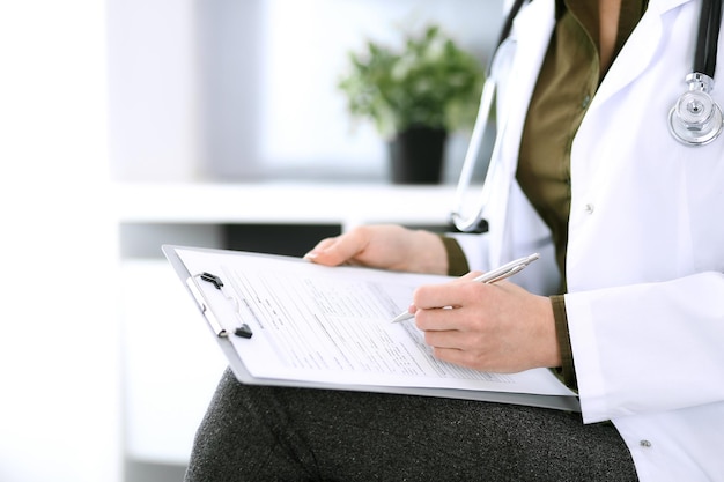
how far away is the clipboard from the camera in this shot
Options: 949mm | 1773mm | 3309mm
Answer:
949mm
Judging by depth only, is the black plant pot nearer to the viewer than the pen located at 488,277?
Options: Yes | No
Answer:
No
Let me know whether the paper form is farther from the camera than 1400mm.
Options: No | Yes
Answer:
No
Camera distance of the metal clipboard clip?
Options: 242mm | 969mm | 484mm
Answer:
969mm
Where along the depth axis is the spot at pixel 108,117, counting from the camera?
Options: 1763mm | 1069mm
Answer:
1763mm
